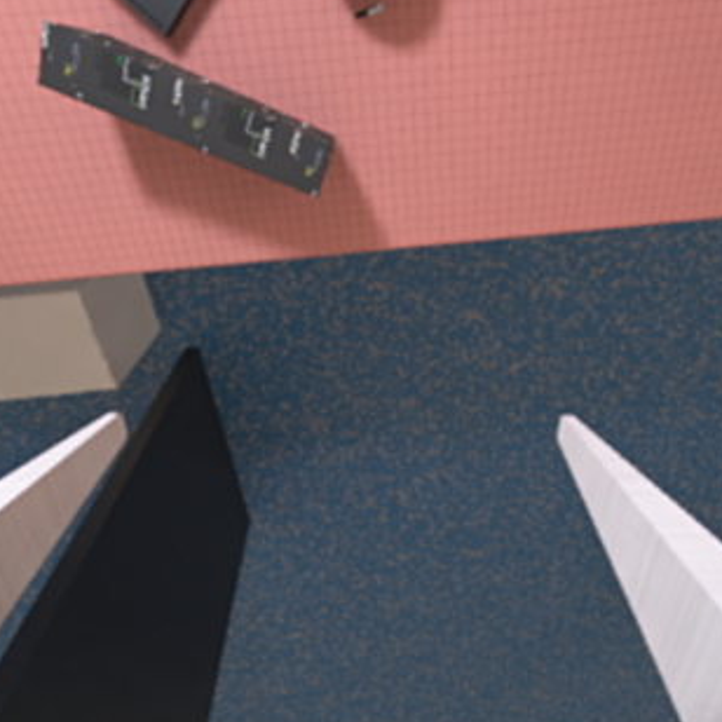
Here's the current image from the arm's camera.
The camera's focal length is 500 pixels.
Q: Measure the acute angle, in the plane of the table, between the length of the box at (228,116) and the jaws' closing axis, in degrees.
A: 22
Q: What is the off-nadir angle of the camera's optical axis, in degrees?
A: 28
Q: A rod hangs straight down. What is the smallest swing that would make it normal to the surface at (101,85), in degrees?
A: 0
